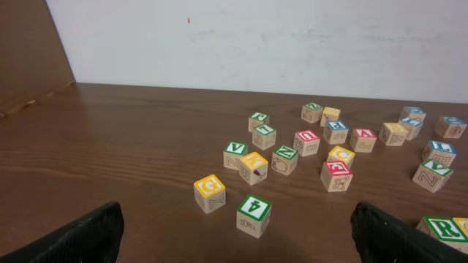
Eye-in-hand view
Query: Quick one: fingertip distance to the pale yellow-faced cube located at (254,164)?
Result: about 23.6 cm
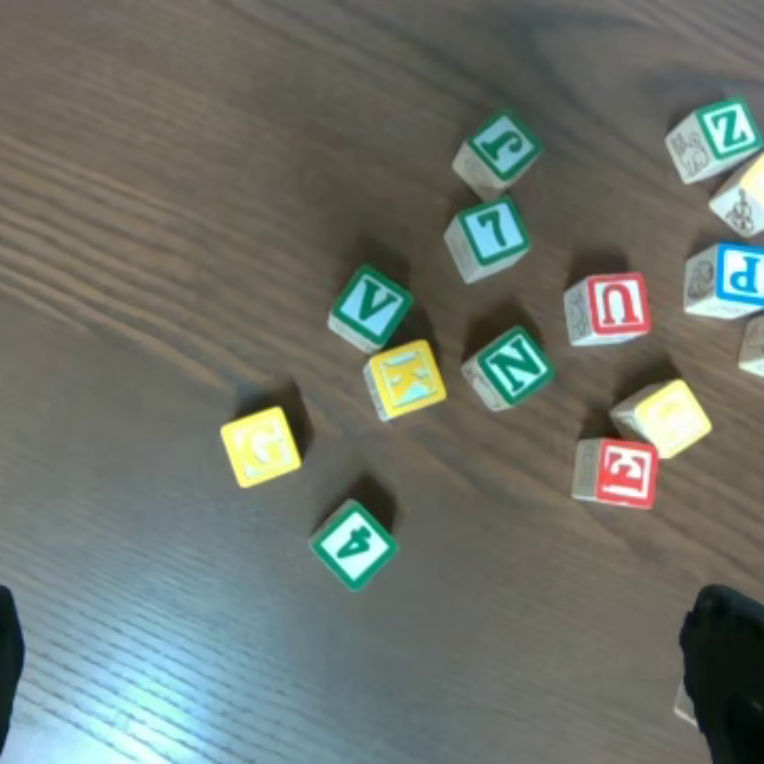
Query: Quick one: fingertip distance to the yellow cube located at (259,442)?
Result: about 22.7 cm
